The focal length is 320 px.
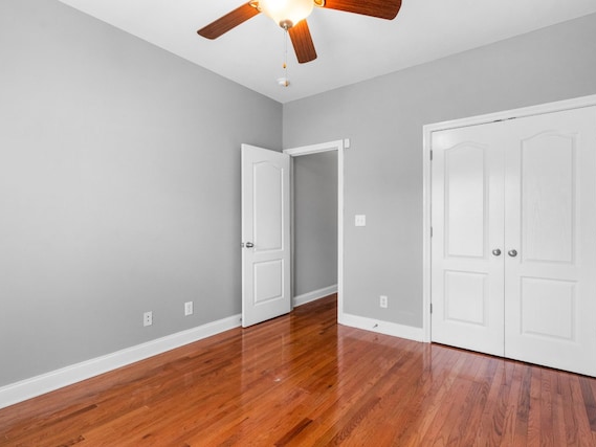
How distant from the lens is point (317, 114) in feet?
13.2

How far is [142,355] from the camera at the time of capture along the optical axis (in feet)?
9.50

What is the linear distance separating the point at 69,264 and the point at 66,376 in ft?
2.70

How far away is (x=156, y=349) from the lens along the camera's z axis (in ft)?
9.82

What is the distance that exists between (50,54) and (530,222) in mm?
3944

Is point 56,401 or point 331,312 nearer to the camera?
point 56,401

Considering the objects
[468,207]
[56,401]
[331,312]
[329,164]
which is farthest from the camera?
[329,164]

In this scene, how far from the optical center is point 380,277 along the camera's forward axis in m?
3.51

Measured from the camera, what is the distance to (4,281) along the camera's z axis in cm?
218

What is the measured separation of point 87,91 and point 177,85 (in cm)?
83

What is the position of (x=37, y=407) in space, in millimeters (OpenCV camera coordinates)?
(-1702, 1205, 2156)

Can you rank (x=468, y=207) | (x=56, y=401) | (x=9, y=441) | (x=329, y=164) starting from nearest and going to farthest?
1. (x=9, y=441)
2. (x=56, y=401)
3. (x=468, y=207)
4. (x=329, y=164)

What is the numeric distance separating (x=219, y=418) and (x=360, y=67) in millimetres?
3327

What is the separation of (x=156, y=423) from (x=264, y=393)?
689 millimetres

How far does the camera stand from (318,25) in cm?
264

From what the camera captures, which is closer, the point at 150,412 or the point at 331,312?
the point at 150,412

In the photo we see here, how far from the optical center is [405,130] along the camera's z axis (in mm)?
3326

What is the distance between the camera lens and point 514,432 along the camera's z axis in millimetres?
1795

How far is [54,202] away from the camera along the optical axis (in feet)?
7.87

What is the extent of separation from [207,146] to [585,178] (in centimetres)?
337

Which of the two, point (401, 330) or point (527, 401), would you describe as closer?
point (527, 401)

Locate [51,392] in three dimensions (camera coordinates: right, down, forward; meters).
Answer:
(-1.75, 1.20, 2.34)

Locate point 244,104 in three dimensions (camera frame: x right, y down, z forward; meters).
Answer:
(-0.63, -1.42, 3.85)
